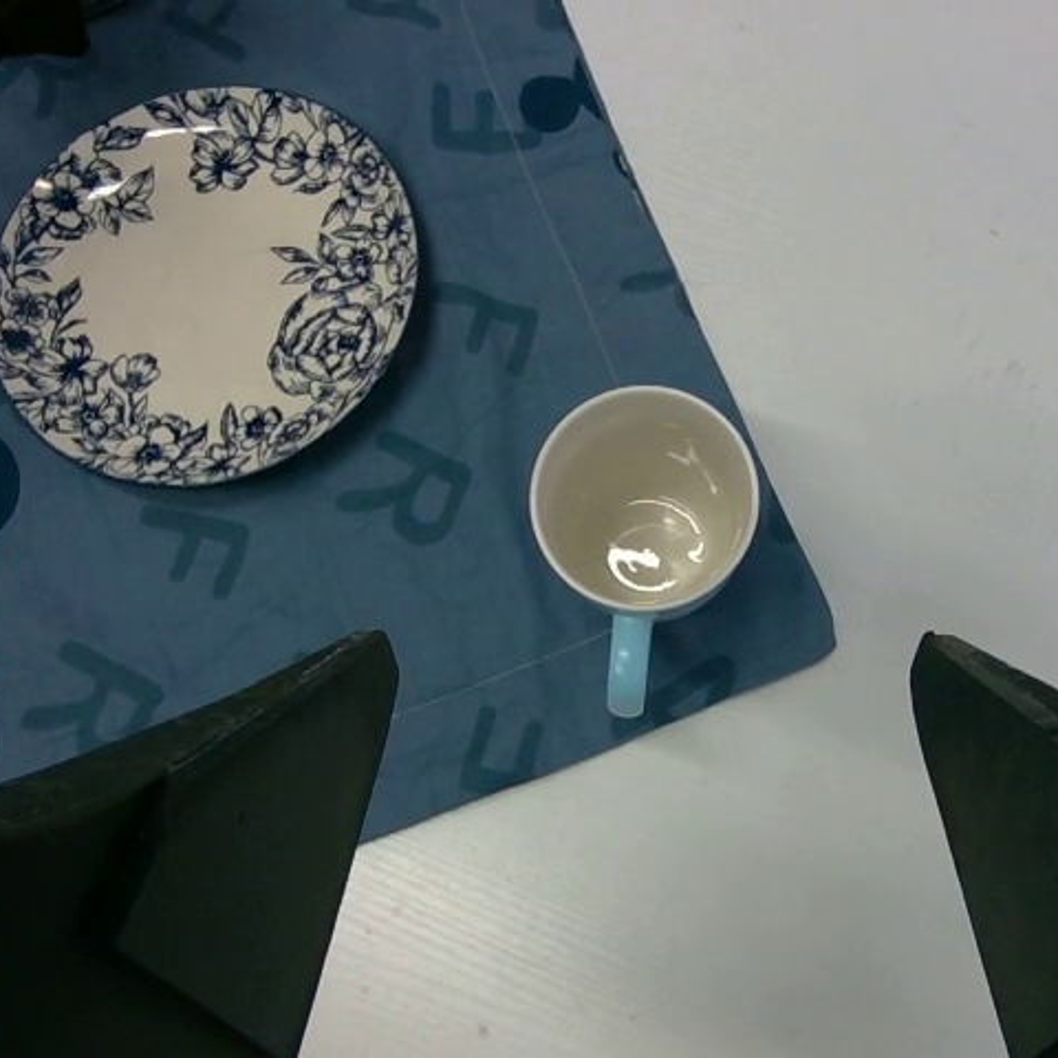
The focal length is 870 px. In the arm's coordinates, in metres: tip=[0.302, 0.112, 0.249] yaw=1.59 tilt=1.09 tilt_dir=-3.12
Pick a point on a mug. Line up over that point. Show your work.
Mug: pixel (642, 501)
Going straight down, the gripper lands at: (663, 701)
Offset right in the picture ≈ -0.009 m
Offset up in the picture ≈ 0.092 m
Picture right, in the arm's axes = (cos(yaw), sin(yaw)) = (cos(1.59), sin(1.59)) = (-0.019, 1.000)
Picture up, in the arm's axes = (-sin(yaw), cos(yaw)) = (-1.000, -0.019)
Move = offset right × picture right + offset up × picture up = -0.009 × (-0.019, 1.000) + 0.092 × (-1.000, -0.019) = (-0.092, -0.011) m
Goal = tip + move = (0.302, 0.112) + (-0.092, -0.011) = (0.210, 0.101) m
Distance to move = √((-0.092)² + (-0.011)²) = 0.093 m
Lined up already (within 0.02 m)? 0.093 ≥ 0.02, so no
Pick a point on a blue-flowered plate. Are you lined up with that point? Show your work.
Blue-flowered plate: pixel (206, 270)
Going straight down, the gripper lands at: (663, 701)
Offset right in the picture ≈ -0.230 m
Offset up in the picture ≈ 0.215 m
Picture right, in the arm's axes = (cos(yaw), sin(yaw)) = (cos(1.59), sin(1.59)) = (-0.019, 1.000)
Picture up, in the arm's axes = (-sin(yaw), cos(yaw)) = (-1.000, -0.019)
Move = offset right × picture right + offset up × picture up = -0.230 × (-0.019, 1.000) + 0.215 × (-1.000, -0.019) = (-0.211, -0.234) m
Goal = tip + move = (0.302, 0.112) + (-0.211, -0.234) = (0.091, -0.122) m
Distance to move = √((-0.211)² + (-0.234)²) = 0.315 m
Lined up (within 0.02 m)? 0.315 ≥ 0.02, so no
